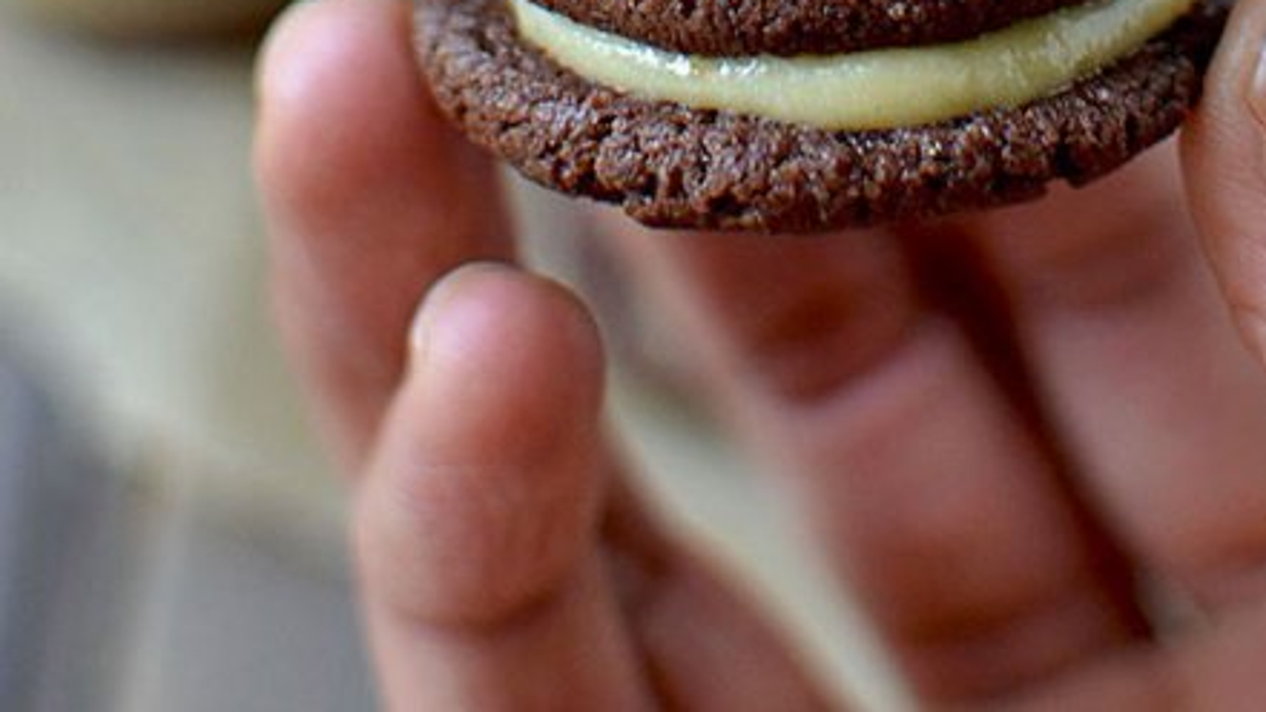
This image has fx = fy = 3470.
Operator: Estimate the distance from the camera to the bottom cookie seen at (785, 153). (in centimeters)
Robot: 21.8 centimetres
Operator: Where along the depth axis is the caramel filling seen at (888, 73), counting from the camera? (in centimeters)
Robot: 22.0 centimetres
